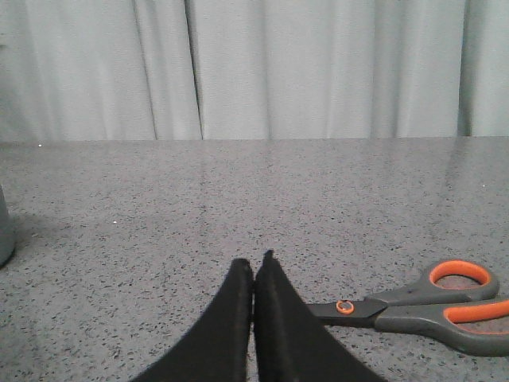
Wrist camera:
In the camera picture, the jaws need to travel toward the scissors by going down.
To be level with the scissors, the gripper must still advance 3.6 inches.
The left/right displacement of the scissors relative to the tool tip is 4.0 inches to the right.
